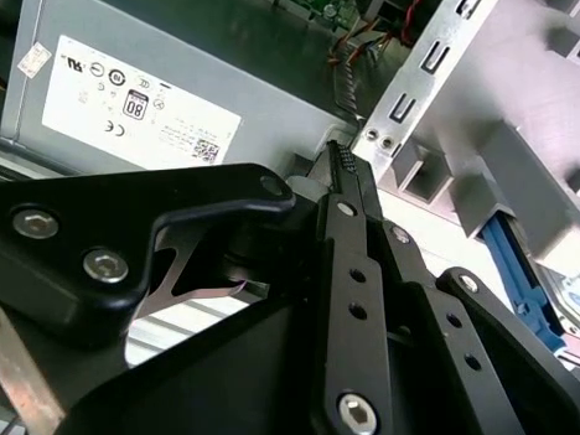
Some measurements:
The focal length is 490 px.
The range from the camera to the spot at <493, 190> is 0.365 metres.
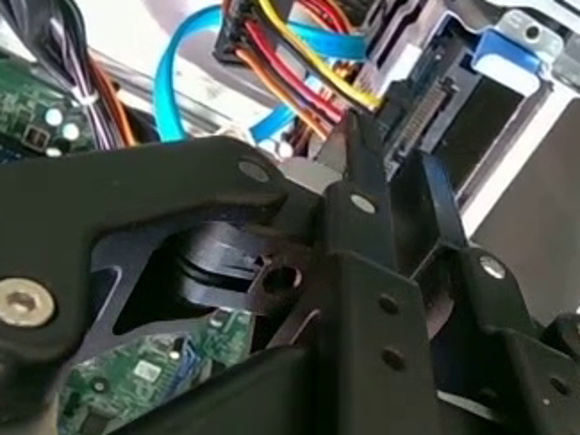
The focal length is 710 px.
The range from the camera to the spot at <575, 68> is 0.176 metres.
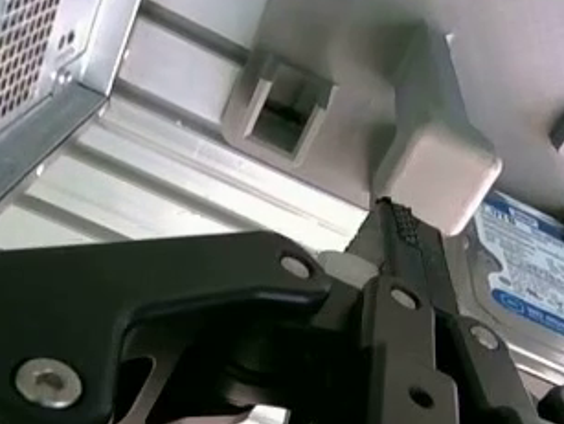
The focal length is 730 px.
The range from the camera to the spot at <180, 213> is 0.387 metres.
